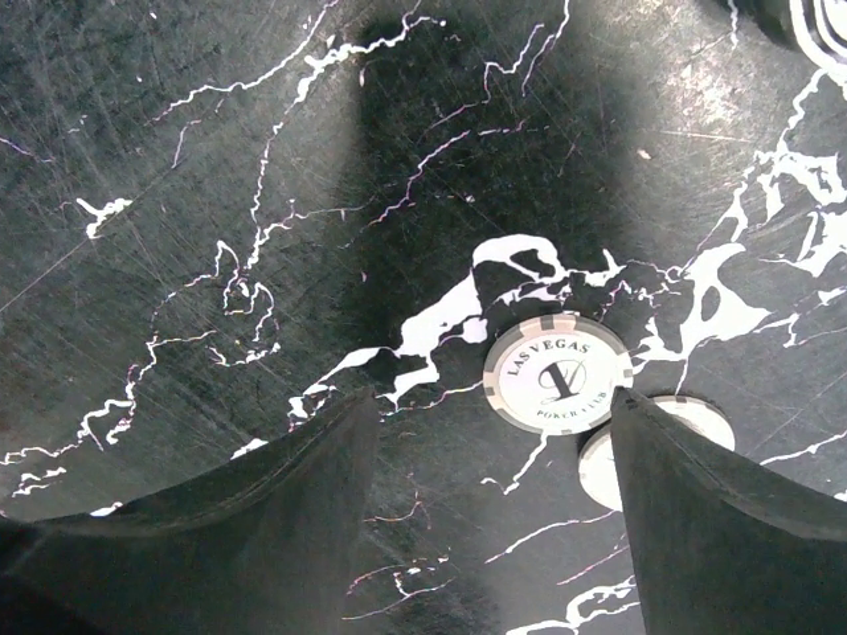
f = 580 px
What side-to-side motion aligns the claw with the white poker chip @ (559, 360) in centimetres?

Right 1.7 centimeters

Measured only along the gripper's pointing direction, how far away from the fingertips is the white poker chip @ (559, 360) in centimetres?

0.7 centimeters

